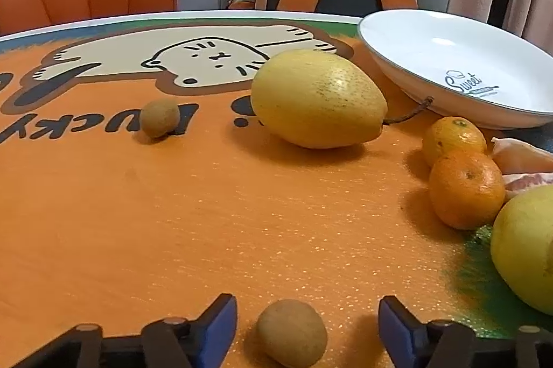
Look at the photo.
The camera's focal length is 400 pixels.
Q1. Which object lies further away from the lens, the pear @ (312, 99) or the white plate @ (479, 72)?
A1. the white plate

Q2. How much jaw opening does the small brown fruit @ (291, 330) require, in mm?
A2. 25 mm

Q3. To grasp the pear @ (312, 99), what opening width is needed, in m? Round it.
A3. 0.06 m

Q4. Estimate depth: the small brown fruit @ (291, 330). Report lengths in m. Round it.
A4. 0.14 m

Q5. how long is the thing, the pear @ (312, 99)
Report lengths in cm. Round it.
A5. 8 cm

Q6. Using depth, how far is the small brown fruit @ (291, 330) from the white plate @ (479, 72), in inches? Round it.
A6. 13 in

